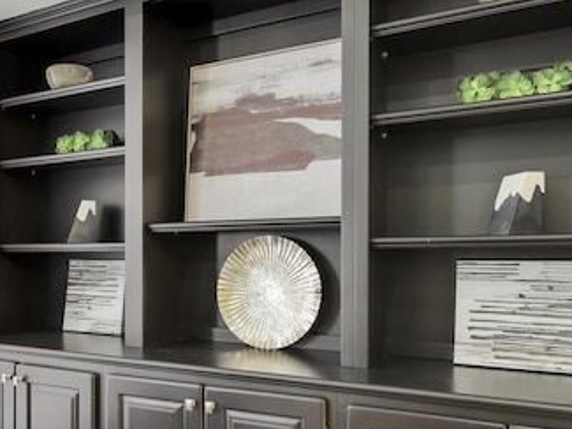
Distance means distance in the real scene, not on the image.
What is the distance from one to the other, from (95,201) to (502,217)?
5.66 feet

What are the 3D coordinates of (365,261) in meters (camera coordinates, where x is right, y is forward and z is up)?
(0.25, 2.14, -0.16)

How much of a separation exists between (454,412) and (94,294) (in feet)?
5.83

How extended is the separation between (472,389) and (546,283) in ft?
1.82

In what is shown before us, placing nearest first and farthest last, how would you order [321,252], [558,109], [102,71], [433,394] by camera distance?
[433,394] < [558,109] < [321,252] < [102,71]

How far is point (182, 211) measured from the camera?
107 inches

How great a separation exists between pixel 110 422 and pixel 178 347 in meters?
0.42

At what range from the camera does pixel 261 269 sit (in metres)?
2.55

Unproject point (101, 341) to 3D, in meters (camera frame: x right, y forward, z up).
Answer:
(-0.80, 2.60, -0.55)

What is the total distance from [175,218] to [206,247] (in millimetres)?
188

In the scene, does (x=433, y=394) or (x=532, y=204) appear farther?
(x=532, y=204)

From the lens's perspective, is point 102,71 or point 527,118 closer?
point 527,118

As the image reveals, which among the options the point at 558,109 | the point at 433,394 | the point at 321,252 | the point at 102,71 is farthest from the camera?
the point at 102,71

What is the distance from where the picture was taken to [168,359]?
2211 mm

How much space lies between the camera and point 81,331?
2.86 m

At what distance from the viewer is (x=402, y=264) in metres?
2.41

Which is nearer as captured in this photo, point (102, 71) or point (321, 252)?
point (321, 252)

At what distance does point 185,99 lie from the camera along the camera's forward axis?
2784 mm

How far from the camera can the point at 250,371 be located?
6.63ft

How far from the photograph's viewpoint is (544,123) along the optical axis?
7.47ft

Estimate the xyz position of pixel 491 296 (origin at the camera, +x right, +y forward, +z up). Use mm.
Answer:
(680, 2254, -283)

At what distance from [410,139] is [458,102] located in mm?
240

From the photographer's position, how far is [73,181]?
3031 millimetres
